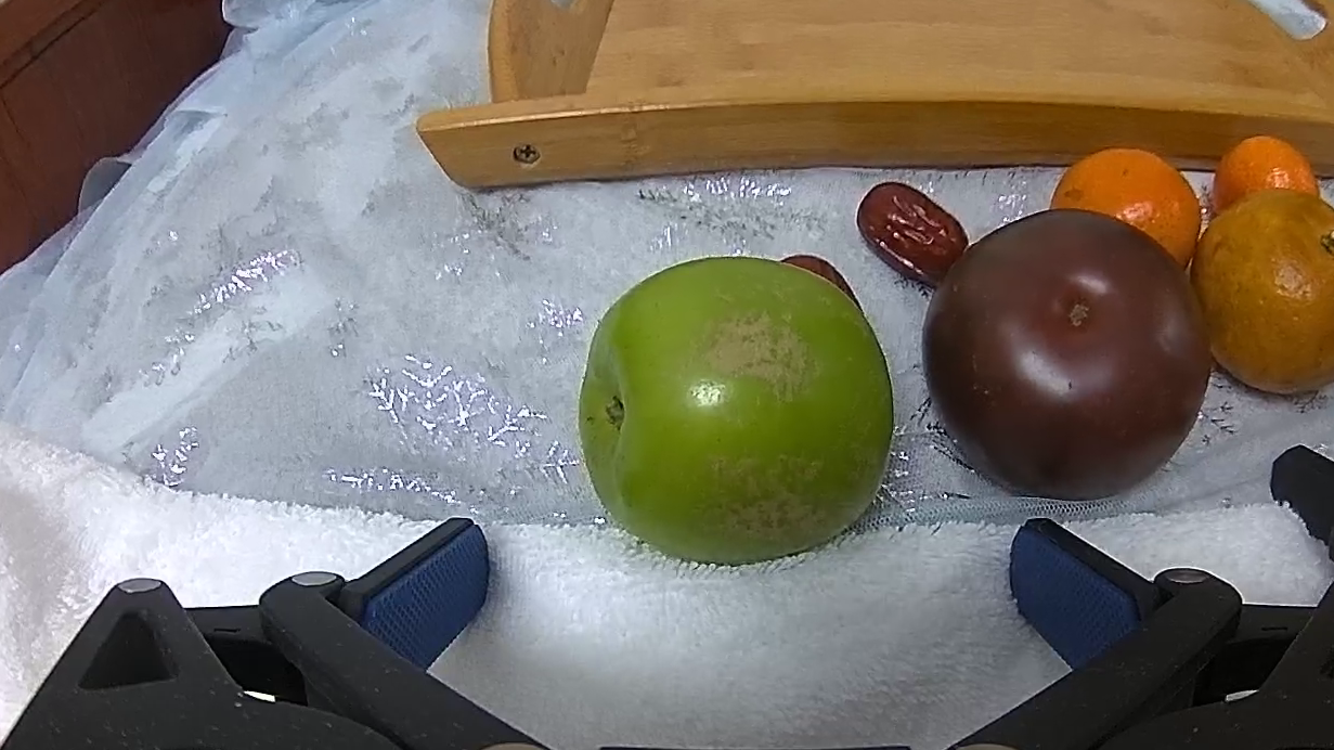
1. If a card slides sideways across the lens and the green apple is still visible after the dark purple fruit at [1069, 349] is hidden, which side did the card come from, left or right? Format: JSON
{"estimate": "right"}
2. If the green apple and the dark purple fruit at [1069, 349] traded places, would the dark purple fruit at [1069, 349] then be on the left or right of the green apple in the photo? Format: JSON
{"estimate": "left"}
